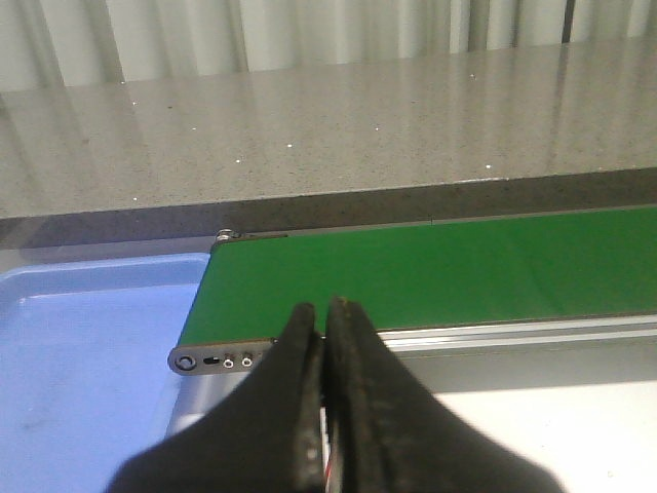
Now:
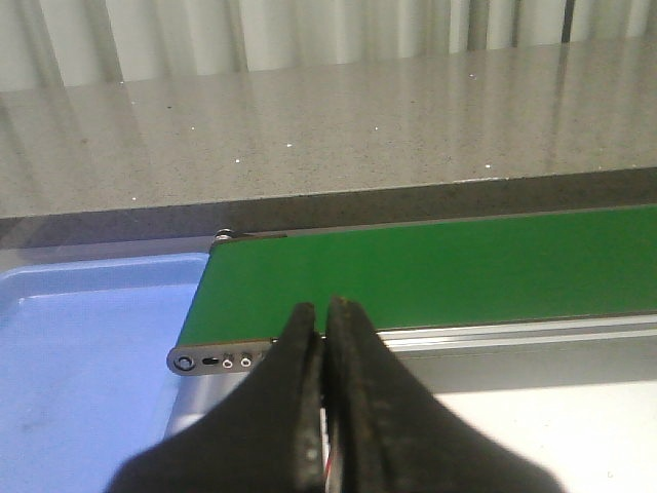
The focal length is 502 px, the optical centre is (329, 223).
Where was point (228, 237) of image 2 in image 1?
[229, 237]
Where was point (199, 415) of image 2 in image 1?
[200, 415]
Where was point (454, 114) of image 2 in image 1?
[454, 114]
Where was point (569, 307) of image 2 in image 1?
[569, 307]
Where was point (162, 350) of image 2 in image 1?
[164, 350]
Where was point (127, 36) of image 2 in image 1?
[128, 36]
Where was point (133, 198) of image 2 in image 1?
[135, 198]
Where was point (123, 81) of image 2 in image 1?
[124, 81]
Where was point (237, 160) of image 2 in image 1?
[238, 161]
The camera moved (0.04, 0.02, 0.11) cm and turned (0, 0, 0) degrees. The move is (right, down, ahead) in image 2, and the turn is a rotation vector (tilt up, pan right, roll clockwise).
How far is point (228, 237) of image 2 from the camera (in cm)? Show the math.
Match in image 1: (229, 237)
Lens distortion: small
With the camera's turn undone = (229, 237) rotated by (0, 0, 0) degrees = (229, 237)
Parallax in x = 229 - 228 = 1 px, too small to triangulate
Depth ≈ 52.2 cm
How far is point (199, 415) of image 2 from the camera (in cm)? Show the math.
Match in image 1: (200, 415)
Lens distortion: small
With the camera's turn undone = (200, 415) rotated by (0, 0, 0) degrees = (200, 415)
Parallax in x = 200 - 199 = 1 px, too small to triangulate
Depth ≈ 41.0 cm
